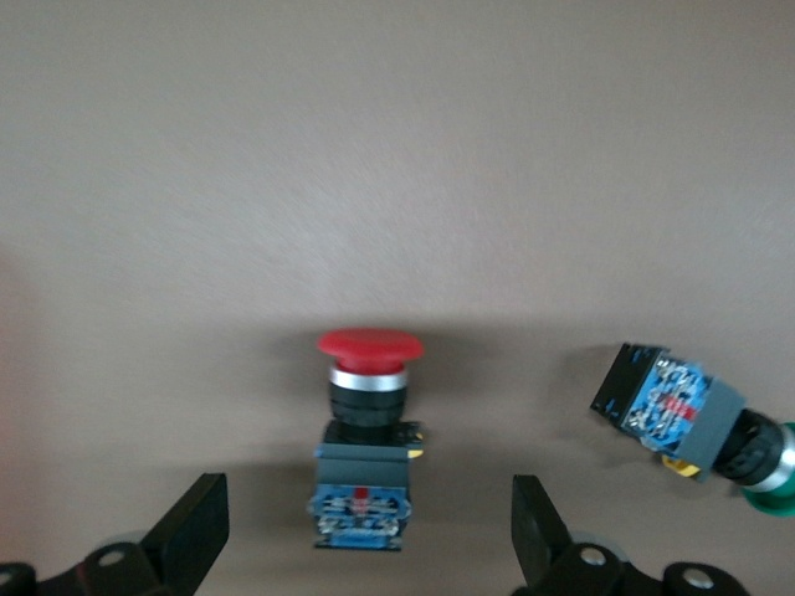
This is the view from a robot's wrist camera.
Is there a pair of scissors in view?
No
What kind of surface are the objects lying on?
A plain, light greyish surface
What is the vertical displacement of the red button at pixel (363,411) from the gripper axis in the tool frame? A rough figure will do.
I'd say 2 centimeters up.
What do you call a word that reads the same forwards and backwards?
A word that reads the same in both directions is called a palindrome.
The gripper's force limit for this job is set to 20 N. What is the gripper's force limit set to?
20 N
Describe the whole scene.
Two push-button switches lie on a plain greyish surface, one with a red mushroom-shaped cap and one with a green cap that is partly cut off at the right edge. Both have dark bodies with blue sections at the back. Two black gripper fingers reach in from the bottom of the photo, with the red switch between them.
